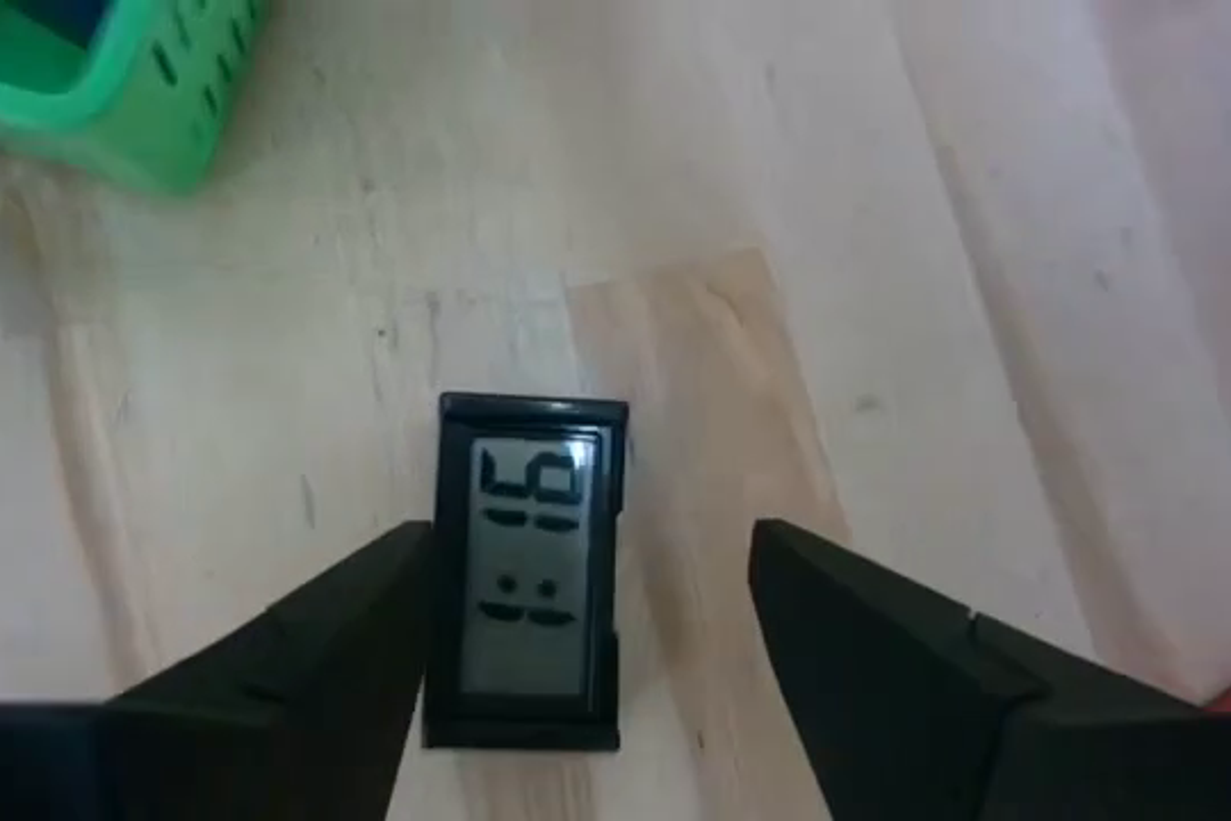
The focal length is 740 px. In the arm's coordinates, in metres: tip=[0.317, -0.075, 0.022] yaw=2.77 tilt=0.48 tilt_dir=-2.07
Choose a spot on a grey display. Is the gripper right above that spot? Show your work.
Grey display: at (530, 568)
Where the gripper would land: (588, 543)
Offset right in the image ≈ -0.009 m
Offset up in the image ≈ -0.004 m
Image right, in the arm's axes = (cos(yaw), sin(yaw)) = (cos(2.77), sin(2.77)) = (-0.932, 0.363)
Image up, in the arm's axes = (-sin(yaw), cos(yaw)) = (-0.363, -0.932)
Move = offset right × image right + offset up × image up = -0.009 × (-0.932, 0.363) + (-0.004) × (-0.363, -0.932) = (0.010, 0.000) m
New position = tip + move = (0.317, -0.075) + (0.010, 0.000) = (0.327, -0.075) m
Length of the move = √(0.010² + 0.000²) = 0.010 m
Lined up (within 0.02 m)? 0.010 < 0.02, so yes
